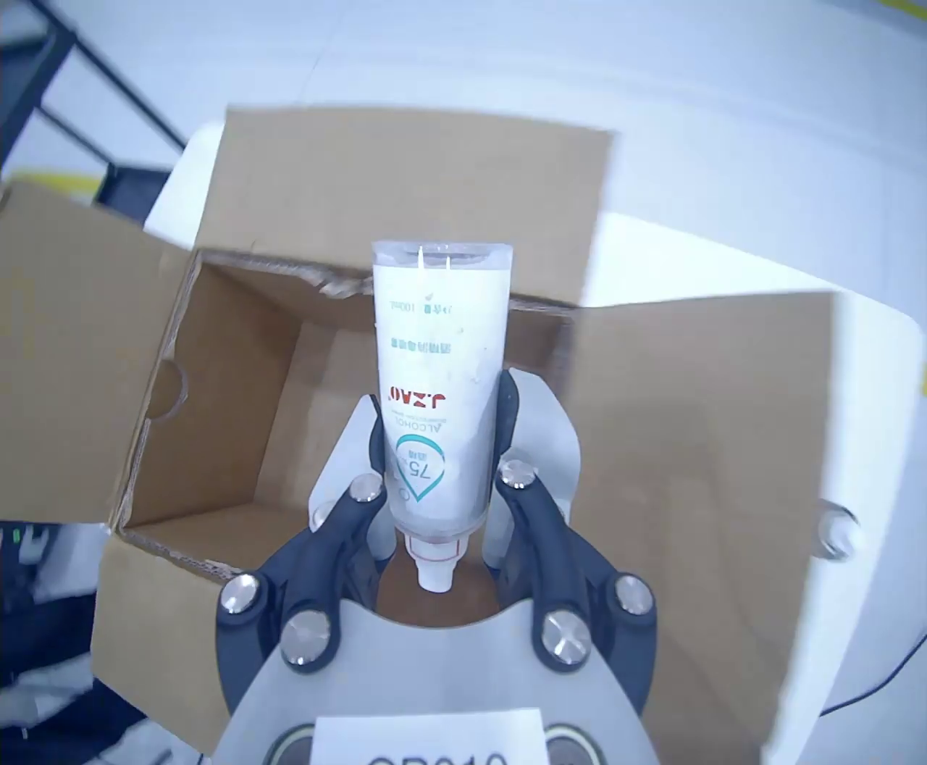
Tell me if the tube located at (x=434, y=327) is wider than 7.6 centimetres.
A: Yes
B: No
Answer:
B
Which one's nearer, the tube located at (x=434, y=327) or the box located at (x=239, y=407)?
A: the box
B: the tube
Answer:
B
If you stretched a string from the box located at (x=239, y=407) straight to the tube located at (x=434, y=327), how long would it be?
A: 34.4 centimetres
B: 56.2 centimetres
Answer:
A
